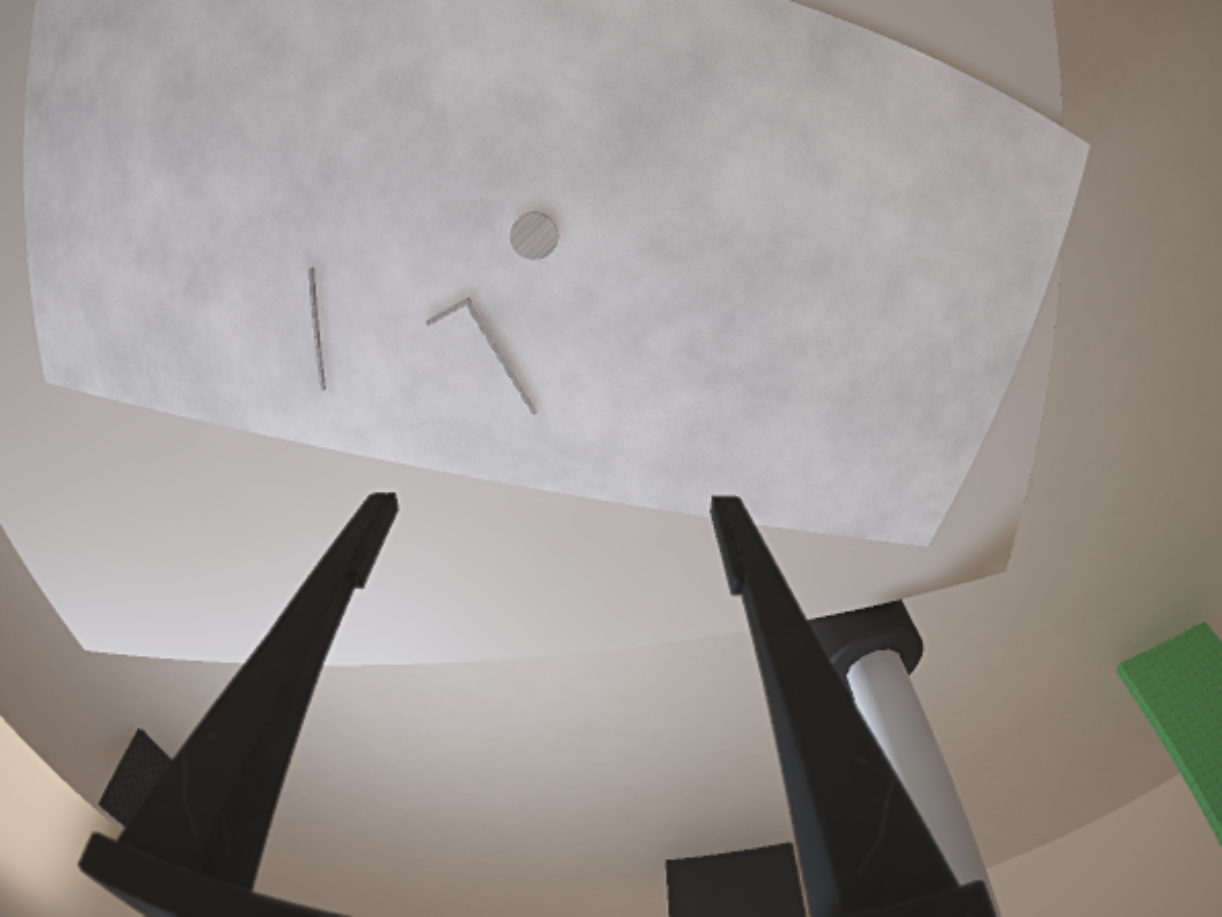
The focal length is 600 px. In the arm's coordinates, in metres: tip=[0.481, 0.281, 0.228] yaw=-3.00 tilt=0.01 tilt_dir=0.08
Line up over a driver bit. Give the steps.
Driver bit: pixel (316, 329)
Spot straight below the gripper: (584, 275)
Gap right in the image ~ -0.151 m
Gap up in the image ~ -0.026 m
Image right, in the arm's axes = (cos(yaw), sin(yaw)) = (cos(-3.00), sin(-3.00)) = (-0.990, -0.141)
Image up, in the arm's axes = (-sin(yaw), cos(yaw)) = (0.141, -0.990)
Move = gap right * image right + gap up * image up = -0.151 * (-0.990, -0.141) + (-0.026) * (0.141, -0.990) = (0.146, 0.047) m
Target = tip + move = (0.481, 0.281) + (0.146, 0.047) = (0.627, 0.328) m
Length of the move = sqrt(0.146**2 + 0.047**2) = 0.153 m
Lined up before moving (within 0.02 m)? 0.153 >= 0.02, so no
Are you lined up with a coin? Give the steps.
Coin: pixel (534, 236)
Spot straight below the gripper: (584, 275)
Gap right in the image ~ -0.025 m
Gap up in the image ~ 0.021 m
Image right, in the arm's axes = (cos(yaw), sin(yaw)) = (cos(-3.00), sin(-3.00)) = (-0.990, -0.141)
Image up, in the arm's axes = (-sin(yaw), cos(yaw)) = (0.141, -0.990)
Move = gap right * image right + gap up * image up = -0.025 * (-0.990, -0.141) + 0.021 * (0.141, -0.990) = (0.028, -0.017) m
Target = tip + move = (0.481, 0.281) + (0.028, -0.017) = (0.509, 0.264) m
Length of the move = sqrt(0.028**2 + (-0.017)**2) = 0.033 m
Lined up (within 0.02 m)? 0.033 >= 0.02, so no
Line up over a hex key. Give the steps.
Hex key: pixel (493, 345)
Spot straight below the gripper: (584, 275)
Gap right in the image ~ -0.049 m
Gap up in the image ~ -0.037 m
Image right, in the arm's axes = (cos(yaw), sin(yaw)) = (cos(-3.00), sin(-3.00)) = (-0.990, -0.141)
Image up, in the arm's axes = (-sin(yaw), cos(yaw)) = (0.141, -0.990)
Move = gap right * image right + gap up * image up = -0.049 * (-0.990, -0.141) + (-0.037) * (0.141, -0.990) = (0.043, 0.044) m
Target = tip + move = (0.481, 0.281) + (0.043, 0.044) = (0.524, 0.325) m
Length of the move = sqrt(0.043**2 + 0.044**2) = 0.062 m
Lined up before moving (within 0.02 m)? 0.062 >= 0.02, so no
